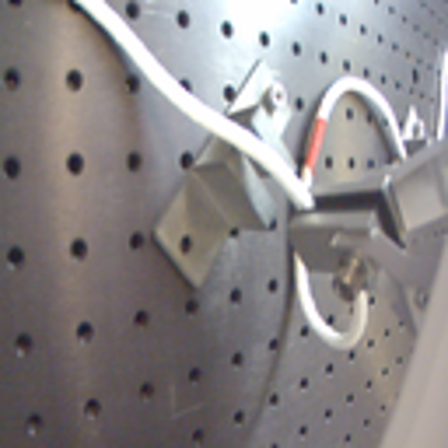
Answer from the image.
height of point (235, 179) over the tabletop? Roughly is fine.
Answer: 0.03m
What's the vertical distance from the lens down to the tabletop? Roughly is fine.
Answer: 0.14m
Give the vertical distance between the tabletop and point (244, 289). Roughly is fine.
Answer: 0.00m
